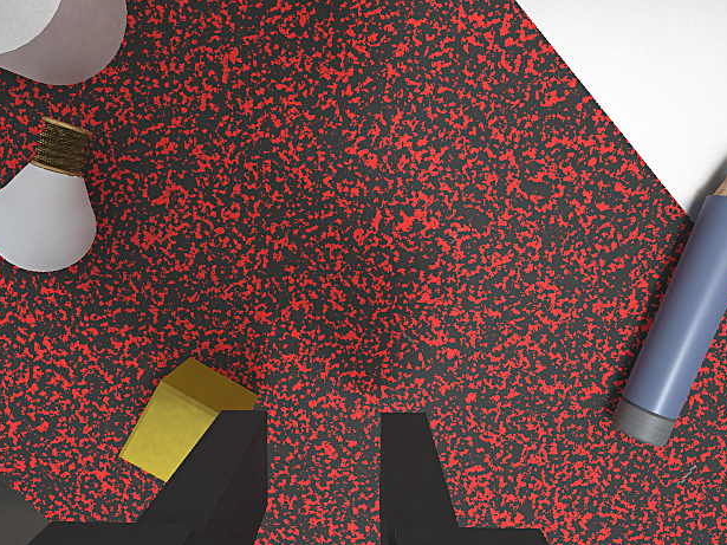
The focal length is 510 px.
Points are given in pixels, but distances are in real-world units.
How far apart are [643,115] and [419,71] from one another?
0.236 feet

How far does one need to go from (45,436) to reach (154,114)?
0.12 meters

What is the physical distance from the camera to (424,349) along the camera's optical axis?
0.17m

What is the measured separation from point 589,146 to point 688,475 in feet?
0.39

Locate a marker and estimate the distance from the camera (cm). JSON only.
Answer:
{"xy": [686, 317], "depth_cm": 15.3}

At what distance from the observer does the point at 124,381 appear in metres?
0.17

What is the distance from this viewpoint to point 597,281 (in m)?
0.17

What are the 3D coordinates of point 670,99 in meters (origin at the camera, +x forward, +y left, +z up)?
(0.160, -0.096, 0.054)

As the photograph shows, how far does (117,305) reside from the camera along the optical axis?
0.17m

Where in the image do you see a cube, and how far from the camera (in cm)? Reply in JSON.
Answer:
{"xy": [181, 416], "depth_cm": 14.8}

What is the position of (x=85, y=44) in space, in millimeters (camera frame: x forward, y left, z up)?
(147, 79, 65)

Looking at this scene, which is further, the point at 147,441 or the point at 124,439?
the point at 124,439

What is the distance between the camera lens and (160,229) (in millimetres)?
168

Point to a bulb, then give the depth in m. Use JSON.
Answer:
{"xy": [46, 205], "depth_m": 0.143}

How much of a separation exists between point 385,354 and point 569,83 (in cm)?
10.4

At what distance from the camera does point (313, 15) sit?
159 mm

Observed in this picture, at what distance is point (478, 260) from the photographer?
0.17m

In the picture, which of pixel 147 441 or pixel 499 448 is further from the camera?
pixel 499 448

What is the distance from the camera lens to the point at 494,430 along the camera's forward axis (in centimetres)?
17.4
